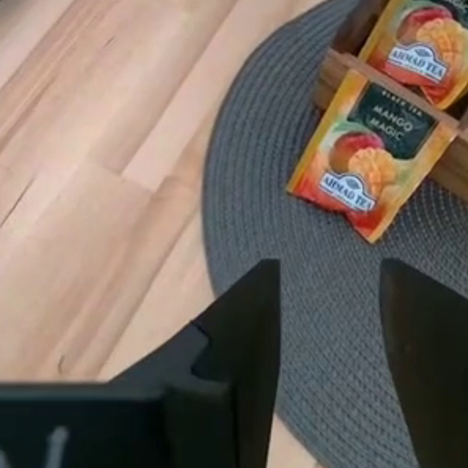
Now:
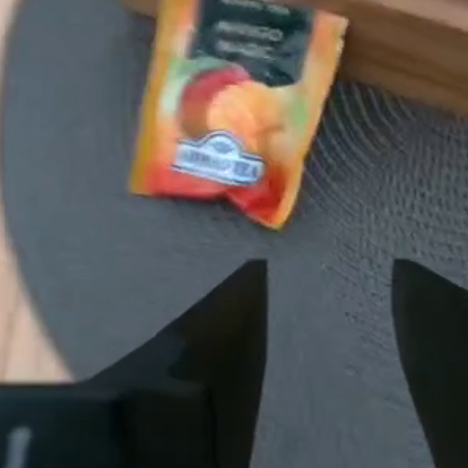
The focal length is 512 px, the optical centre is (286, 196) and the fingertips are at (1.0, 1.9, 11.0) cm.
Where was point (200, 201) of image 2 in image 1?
[327, 210]
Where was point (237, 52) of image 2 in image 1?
[380, 128]
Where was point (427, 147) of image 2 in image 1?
out of view
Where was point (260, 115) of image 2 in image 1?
[383, 172]
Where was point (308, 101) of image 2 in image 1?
[414, 174]
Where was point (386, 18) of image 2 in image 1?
out of view
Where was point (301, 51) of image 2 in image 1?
[420, 141]
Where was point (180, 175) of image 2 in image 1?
[320, 191]
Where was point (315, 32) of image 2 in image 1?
[433, 132]
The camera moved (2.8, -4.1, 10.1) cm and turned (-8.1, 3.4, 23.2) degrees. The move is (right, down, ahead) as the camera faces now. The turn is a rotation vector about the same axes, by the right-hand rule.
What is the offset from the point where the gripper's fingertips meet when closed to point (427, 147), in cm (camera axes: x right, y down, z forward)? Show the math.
Same point in image 1: out of view, so can't triangulate
Depth by eye ≈ 20.1 cm
Right of the camera = (x − centre x) × depth ÷ focal length = (427 − 286) × 20.1 ÷ 512 = 5.5 cm
Down from the camera = (y − centre y) × depth ÷ focal length = (147 − 196) × 20.1 ÷ 512 = -1.9 cm
From the fingertips = (right, down, depth) − fingertips = (5.5, -1.9, 20.1) − (1.0, 1.9, 11.0) = (4.5, -3.8, 9.1) cm
Would the fingertips close on that exact spot? no
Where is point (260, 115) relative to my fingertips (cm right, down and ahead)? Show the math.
Same point in image 1: (383, 172)
Lens distortion: small
Corrected for the turn = (383, 172) rotated by (8.1, -3.4, -23.2) degrees = (322, 70)
Shift in x = 322 − 260 = 62 px
Pixels from centre = 322 − 286 = 36 px
Depth = (focal length × move right − pixels from centre × move ahead) ÷ shift = (512 × 2.8 − 36 × 10.1) ÷ 62 = (1433.6 − 363.6) ÷ 62 = 1070 ÷ 62 = 17.3 cm
Right of the camera = (x − centre x) × depth ÷ focal length = (260 − 286) × 17.3 ÷ 512 = -0.9 cm
Down from the camera = (y − centre y) × depth ÷ focal length = (115 − 196) × 17.3 ÷ 512 = -2.7 cm
From the fingertips = (right, down, depth) − fingertips = (-0.9, -2.7, 17.3) − (1.0, 1.9, 11.0) = (-1.9, -4.6, 6.3) cm
Would the fingertips close on that exact spot? no
